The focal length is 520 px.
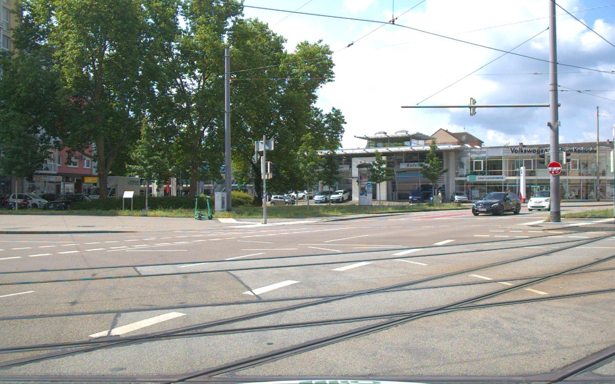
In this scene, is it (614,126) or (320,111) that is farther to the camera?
(320,111)

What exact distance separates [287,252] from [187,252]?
8.40 feet

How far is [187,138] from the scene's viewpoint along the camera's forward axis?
44.4 meters

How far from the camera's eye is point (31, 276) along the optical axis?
983 centimetres

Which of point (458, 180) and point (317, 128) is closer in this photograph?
point (317, 128)

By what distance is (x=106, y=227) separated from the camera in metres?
25.3

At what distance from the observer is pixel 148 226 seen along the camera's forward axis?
1015 inches

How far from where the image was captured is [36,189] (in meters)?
56.8

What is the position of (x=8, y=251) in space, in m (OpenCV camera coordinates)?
(-8.03, 1.59, 13.69)

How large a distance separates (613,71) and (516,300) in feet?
52.5

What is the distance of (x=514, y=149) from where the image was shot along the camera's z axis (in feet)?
235

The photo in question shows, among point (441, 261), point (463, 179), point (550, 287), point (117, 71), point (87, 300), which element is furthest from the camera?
point (463, 179)

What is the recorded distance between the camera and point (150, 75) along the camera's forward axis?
131ft

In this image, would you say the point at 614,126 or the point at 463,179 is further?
the point at 463,179

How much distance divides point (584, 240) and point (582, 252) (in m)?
3.52

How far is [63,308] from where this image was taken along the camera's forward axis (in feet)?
23.0

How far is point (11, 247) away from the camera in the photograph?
1498cm

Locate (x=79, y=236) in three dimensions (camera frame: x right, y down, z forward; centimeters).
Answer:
(-885, 173, 1963)

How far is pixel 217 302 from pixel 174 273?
9.72ft

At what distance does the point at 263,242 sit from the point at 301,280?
713 centimetres

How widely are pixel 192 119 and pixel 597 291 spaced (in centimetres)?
4633

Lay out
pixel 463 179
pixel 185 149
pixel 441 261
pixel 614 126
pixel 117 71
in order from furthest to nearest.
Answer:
pixel 463 179, pixel 185 149, pixel 117 71, pixel 614 126, pixel 441 261

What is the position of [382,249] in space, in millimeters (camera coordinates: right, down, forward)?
(1885, 1543, 13889)
